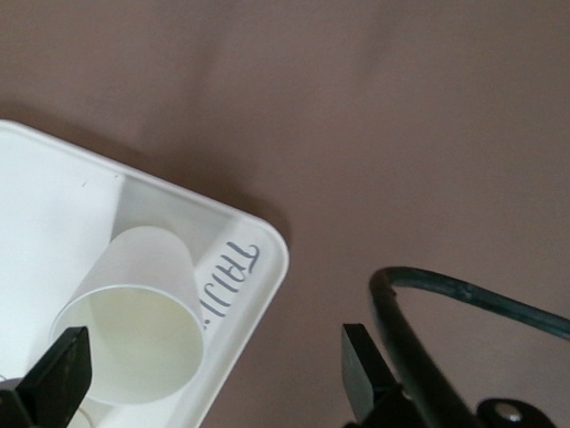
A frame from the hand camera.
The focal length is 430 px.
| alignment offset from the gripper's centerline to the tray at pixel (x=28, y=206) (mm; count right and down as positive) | [-122, -29] |
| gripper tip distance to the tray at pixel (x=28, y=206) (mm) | 165 |
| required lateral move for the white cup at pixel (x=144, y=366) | left |
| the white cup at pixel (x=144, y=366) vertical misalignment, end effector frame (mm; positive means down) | 40 |
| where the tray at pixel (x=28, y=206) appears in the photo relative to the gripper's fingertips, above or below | above |
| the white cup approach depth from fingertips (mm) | 43 |
